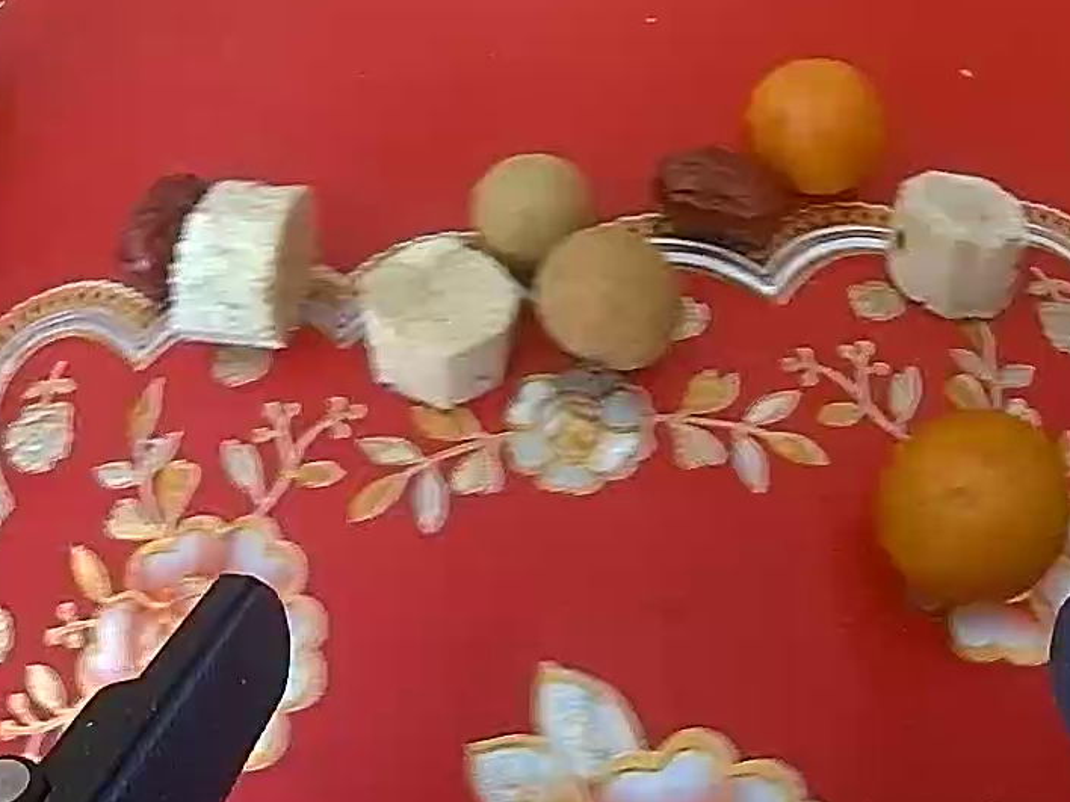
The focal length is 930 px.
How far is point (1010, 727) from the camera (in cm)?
14.4
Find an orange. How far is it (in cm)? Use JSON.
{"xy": [977, 511], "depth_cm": 13.9}
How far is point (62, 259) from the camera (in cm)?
18.6
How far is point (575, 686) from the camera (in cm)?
14.4
